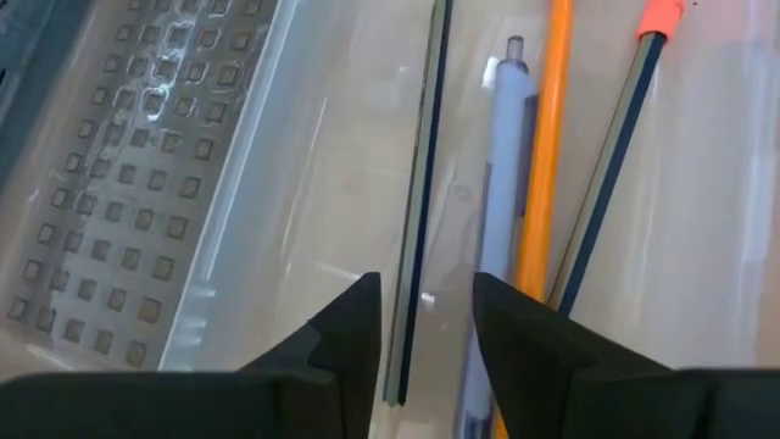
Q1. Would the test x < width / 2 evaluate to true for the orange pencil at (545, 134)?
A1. no

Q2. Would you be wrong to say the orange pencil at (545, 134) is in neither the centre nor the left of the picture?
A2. no

